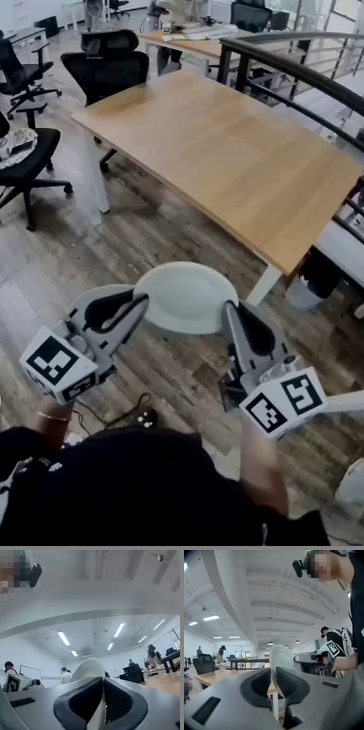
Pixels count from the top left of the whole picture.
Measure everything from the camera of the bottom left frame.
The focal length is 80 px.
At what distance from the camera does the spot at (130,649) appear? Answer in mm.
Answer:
6923
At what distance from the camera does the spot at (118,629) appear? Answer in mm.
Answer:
3643
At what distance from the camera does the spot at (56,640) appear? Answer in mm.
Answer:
4549
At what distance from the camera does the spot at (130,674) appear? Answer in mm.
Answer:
1247
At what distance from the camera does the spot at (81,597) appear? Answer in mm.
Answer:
1621
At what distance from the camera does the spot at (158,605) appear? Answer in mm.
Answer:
1647
